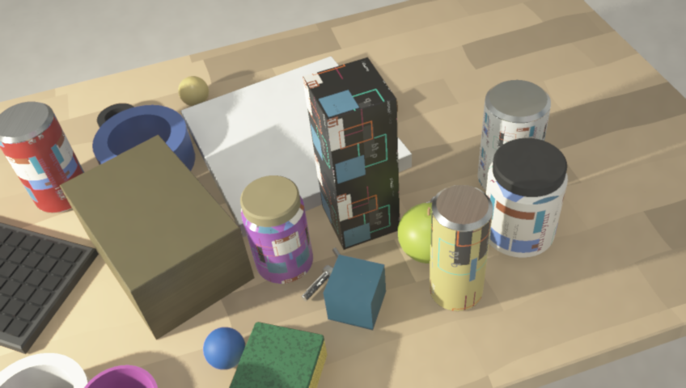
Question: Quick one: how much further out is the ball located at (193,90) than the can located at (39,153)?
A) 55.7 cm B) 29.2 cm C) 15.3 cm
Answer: C

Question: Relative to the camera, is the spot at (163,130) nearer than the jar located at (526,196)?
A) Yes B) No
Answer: B

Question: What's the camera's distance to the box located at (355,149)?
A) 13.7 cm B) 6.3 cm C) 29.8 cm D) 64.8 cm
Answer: D

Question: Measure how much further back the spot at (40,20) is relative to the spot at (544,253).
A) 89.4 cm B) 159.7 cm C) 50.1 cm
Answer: B

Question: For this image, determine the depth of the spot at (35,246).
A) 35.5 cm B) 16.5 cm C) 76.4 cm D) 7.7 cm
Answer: C

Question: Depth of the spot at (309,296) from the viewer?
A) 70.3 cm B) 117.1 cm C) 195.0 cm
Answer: A

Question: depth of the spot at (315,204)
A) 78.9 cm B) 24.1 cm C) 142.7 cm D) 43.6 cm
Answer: A

